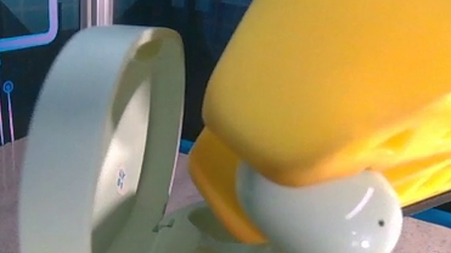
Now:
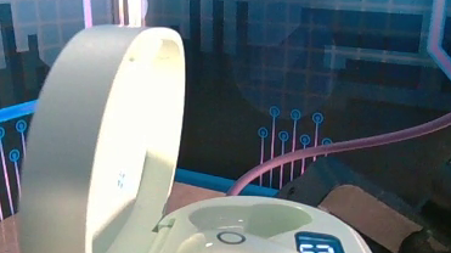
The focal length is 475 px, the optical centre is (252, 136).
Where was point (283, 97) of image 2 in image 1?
hidden
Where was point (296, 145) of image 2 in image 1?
hidden
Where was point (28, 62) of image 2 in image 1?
out of view
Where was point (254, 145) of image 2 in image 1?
hidden
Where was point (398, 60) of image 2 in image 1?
hidden
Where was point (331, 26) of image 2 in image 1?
out of view
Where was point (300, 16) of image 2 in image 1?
out of view
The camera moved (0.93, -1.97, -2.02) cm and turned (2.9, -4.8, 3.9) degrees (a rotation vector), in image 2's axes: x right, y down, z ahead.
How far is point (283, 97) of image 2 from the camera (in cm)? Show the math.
Match in image 1: hidden, so can't triangulate
Depth ≈ 76.1 cm
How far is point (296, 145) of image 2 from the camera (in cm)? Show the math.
Match in image 1: hidden, so can't triangulate
Depth ≈ 77.6 cm
